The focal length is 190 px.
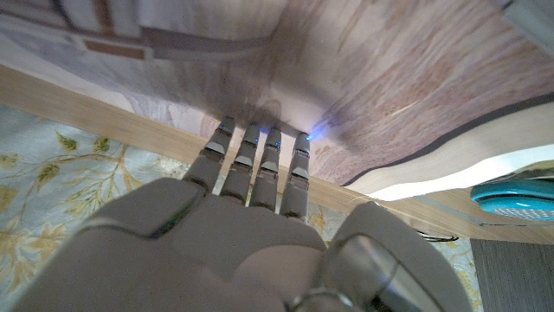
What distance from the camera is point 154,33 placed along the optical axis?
0.331 ft

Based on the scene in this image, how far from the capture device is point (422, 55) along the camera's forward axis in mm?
89

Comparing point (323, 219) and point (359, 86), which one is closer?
point (359, 86)

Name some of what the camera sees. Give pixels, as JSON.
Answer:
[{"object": "soap box", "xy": [518, 198]}]

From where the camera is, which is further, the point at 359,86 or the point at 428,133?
the point at 428,133

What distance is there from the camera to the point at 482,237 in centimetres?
50.9

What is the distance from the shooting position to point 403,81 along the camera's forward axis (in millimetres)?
101

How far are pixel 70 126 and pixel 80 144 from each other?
0.109 feet

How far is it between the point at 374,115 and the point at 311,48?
61 millimetres

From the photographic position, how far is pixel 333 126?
144 mm

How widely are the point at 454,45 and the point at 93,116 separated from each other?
0.399 metres

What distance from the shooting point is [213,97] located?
0.138 metres

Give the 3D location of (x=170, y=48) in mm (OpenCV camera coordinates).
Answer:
(-62, -59, 108)

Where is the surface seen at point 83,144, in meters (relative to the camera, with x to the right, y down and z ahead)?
(-0.367, -0.032, 0.357)

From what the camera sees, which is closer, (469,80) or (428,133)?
(469,80)

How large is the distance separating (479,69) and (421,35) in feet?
0.118

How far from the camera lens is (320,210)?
1.752ft

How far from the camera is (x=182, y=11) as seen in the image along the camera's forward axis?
8.9cm
